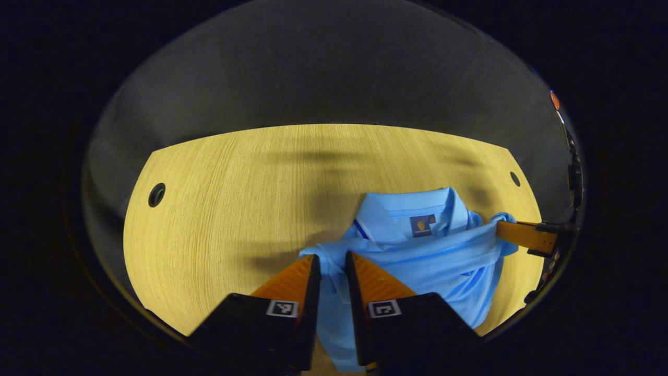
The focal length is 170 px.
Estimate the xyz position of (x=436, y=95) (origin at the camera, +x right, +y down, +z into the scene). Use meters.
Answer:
(0.186, -0.200, 0.211)

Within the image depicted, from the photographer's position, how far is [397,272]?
14.6cm

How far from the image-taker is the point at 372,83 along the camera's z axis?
0.678 feet

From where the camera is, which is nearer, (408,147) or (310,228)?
(310,228)

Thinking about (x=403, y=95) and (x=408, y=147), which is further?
(x=408, y=147)

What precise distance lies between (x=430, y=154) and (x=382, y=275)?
26.8cm

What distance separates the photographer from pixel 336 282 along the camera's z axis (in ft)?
0.433

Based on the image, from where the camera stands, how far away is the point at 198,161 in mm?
232

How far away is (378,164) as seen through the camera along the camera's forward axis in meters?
0.246

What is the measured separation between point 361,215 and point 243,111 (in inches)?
10.84

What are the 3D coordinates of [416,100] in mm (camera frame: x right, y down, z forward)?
(147, -187, 229)

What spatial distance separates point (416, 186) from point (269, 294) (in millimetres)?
237

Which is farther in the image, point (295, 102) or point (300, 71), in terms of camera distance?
point (295, 102)

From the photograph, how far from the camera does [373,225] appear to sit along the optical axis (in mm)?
189

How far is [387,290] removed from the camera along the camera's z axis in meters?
0.083

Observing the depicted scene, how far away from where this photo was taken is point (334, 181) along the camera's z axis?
22.3 cm

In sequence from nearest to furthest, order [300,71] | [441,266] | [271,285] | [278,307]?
1. [278,307]
2. [271,285]
3. [441,266]
4. [300,71]

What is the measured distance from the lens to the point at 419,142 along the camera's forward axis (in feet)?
0.937

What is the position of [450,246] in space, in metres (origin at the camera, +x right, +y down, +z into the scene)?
(0.145, 0.077, 0.162)

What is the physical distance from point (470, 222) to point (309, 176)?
0.837 feet

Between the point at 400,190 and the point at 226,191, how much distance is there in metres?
0.251

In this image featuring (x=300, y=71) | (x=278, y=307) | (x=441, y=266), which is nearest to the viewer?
(x=278, y=307)

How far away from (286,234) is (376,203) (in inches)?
4.60
